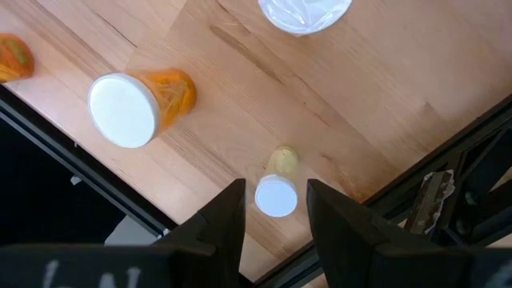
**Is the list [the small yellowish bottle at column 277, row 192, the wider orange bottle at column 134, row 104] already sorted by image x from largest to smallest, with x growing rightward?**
Yes

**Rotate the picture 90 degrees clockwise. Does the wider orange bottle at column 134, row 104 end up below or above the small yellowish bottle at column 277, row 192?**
Above

